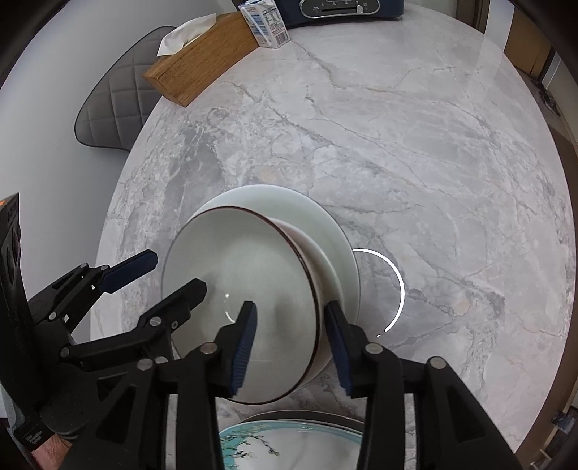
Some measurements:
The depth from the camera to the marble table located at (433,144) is 18.0 cm.
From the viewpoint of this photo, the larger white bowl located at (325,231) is 13.2 cm away.
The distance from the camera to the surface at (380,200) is 18.9 cm.
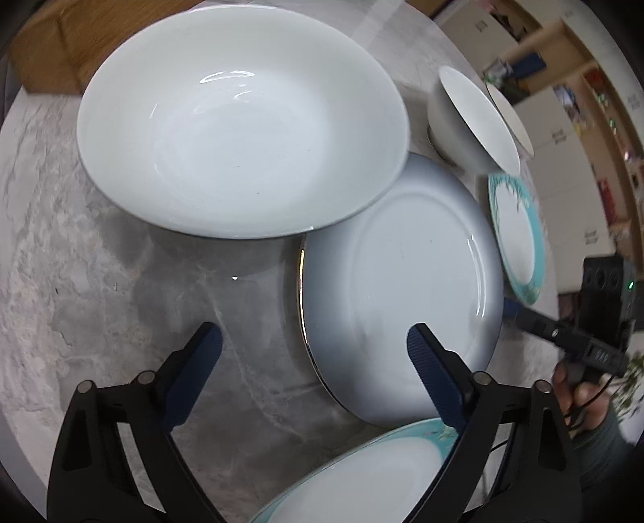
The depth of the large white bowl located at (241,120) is 12.3 cm.
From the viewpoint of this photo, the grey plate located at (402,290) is 14.3 cm away.
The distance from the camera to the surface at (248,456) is 9.5 cm.
